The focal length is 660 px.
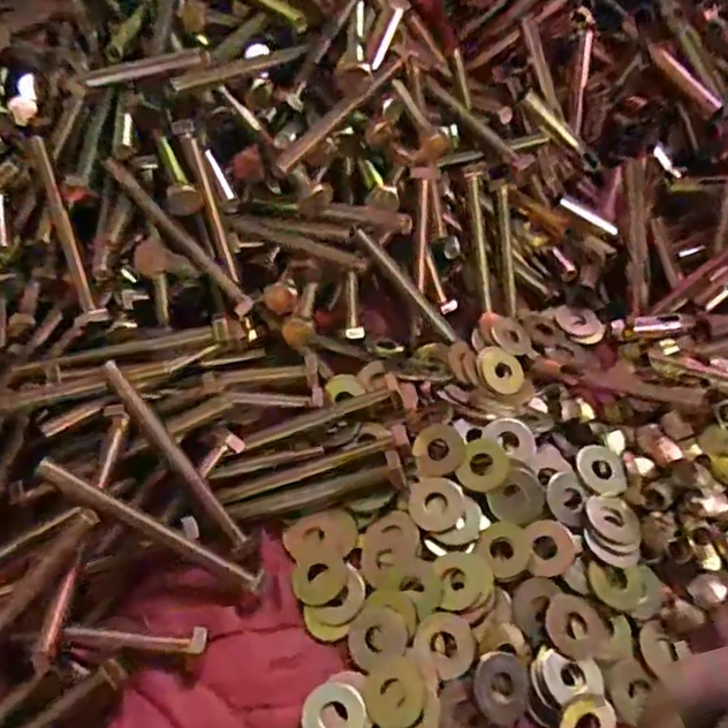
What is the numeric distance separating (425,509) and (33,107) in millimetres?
319

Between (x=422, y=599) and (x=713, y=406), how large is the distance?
6.30 inches

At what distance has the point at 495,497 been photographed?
0.295 meters

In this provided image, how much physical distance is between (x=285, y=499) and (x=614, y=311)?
0.214 meters

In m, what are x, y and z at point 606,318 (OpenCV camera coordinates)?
(0.139, -0.026, 0.378)

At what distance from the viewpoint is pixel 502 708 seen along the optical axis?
25.3cm

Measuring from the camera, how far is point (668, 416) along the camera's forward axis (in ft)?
1.013

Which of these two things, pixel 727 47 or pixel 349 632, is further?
pixel 727 47

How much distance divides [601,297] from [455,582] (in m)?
0.195

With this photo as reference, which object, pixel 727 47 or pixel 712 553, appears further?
pixel 727 47

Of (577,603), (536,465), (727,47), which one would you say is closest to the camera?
(577,603)

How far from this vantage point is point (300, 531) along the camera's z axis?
302mm

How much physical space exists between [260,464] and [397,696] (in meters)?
0.120

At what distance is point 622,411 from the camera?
322mm

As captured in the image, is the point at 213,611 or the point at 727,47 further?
the point at 727,47

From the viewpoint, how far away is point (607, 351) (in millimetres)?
368

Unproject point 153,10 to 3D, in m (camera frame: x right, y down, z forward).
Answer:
(-0.120, -0.201, 0.374)

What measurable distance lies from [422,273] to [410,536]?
14.4cm

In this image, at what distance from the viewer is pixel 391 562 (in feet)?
0.934

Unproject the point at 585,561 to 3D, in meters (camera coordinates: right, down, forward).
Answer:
(0.094, 0.084, 0.280)

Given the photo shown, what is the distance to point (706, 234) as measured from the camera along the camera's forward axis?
36.5cm

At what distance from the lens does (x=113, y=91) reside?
359 mm

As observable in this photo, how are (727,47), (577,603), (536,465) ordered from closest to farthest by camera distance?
(577,603) < (536,465) < (727,47)
